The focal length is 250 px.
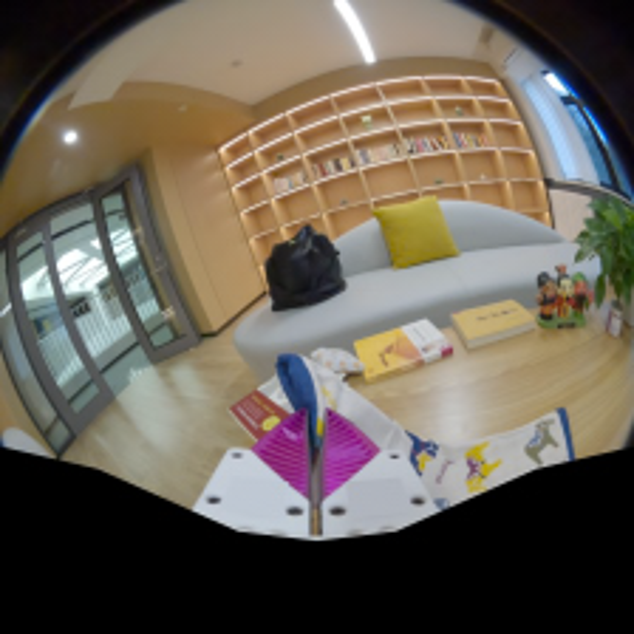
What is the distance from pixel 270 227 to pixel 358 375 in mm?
3010

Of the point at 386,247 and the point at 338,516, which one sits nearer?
the point at 338,516

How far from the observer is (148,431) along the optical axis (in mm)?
1237

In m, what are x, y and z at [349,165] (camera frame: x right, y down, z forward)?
(0.373, -1.747, 2.480)

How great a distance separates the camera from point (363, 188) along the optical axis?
2.474m

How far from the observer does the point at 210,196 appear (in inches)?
96.26

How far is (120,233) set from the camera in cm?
192.4

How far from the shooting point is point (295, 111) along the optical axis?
2.092 metres

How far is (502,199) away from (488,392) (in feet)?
9.864

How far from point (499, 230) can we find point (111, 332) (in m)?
4.324

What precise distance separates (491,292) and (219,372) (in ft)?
5.857

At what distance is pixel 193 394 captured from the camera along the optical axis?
1535 millimetres

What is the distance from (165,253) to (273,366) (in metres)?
1.906

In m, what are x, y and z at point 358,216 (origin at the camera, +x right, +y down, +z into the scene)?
(0.477, -1.171, 2.728)

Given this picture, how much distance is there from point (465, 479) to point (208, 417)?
141.1 centimetres

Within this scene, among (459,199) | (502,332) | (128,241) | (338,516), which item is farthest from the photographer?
(459,199)

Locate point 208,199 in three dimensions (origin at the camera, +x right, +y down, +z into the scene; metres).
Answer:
(-1.244, -1.326, 2.396)

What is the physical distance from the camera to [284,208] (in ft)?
9.685

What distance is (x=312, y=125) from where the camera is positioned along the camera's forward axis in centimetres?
216.8

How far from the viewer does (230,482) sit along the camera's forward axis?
73mm

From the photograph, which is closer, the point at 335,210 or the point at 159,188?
the point at 159,188

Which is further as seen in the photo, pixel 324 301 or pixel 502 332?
pixel 324 301

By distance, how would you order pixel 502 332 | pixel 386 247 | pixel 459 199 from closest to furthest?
pixel 502 332 < pixel 386 247 < pixel 459 199
